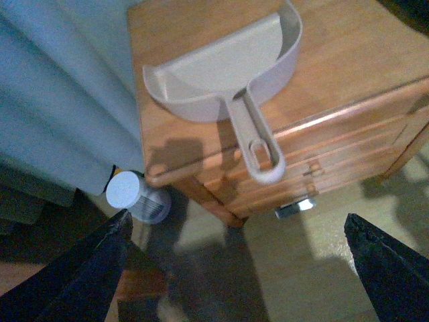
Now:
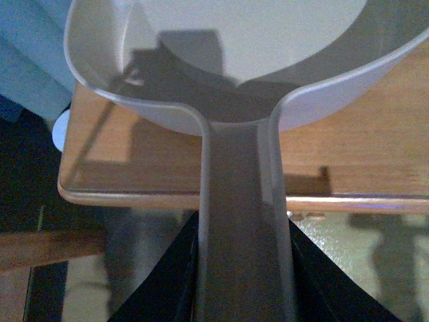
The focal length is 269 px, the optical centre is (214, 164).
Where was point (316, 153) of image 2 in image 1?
[282, 106]
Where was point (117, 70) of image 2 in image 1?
[165, 102]
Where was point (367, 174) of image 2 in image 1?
[312, 105]
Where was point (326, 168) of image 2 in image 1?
[290, 111]
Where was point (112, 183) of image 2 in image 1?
[177, 162]
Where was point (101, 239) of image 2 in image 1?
[163, 280]
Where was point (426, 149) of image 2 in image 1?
[337, 83]
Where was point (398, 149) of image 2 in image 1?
[323, 88]
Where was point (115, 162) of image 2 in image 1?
[175, 151]
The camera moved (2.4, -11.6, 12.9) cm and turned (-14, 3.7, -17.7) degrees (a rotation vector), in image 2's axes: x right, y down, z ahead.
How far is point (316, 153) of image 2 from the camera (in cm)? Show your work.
Same point in image 1: (282, 106)
Lens distortion: small
Without the rotation = (282, 106) rotated by (14, -3.7, 17.7) degrees = (294, 58)
Parallax in y = 58 - 153 = -95 px
Pixels from centre = 58 - 164 = -106 px
Depth = (focal length * move down - pixels from centre * move ahead) / parallax = (269 * (-11.6) - (-106) * 12.9) / (-95) = (-3120.4 - (-1367.4)) / (-95) = -1753 / (-95) = 18.5 cm
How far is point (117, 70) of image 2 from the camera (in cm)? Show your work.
Same point in image 1: (165, 102)
Lens distortion: small
Without the rotation = (165, 102) rotated by (14, -3.7, 17.7) degrees = (176, 10)
Parallax in y = 10 - 70 = -60 px
Pixels from centre = 10 - 164 = -154 px
Depth = (focal length * move down - pixels from centre * move ahead) / parallax = (269 * (-11.6) - (-154) * 12.9) / (-60) = (-3120.4 - (-1986.6)) / (-60) = -1133.8 / (-60) = 18.9 cm
